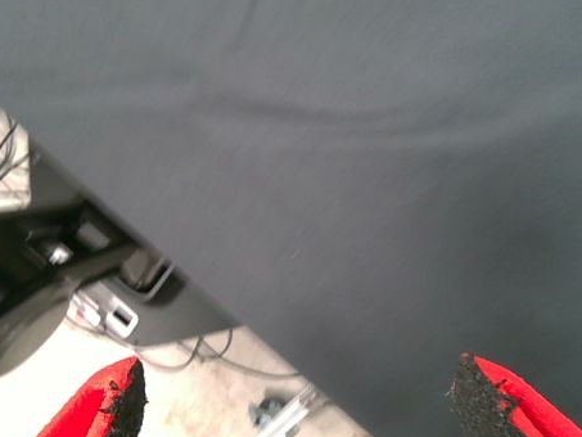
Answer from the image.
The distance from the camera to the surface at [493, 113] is 6 inches.
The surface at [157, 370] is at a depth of 58 inches.
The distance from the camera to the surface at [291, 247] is 7 inches.
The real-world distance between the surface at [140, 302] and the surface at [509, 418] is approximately 36 inches.
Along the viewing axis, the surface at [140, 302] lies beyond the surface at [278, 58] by 31 inches.
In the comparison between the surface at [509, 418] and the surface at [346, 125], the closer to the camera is the surface at [509, 418].
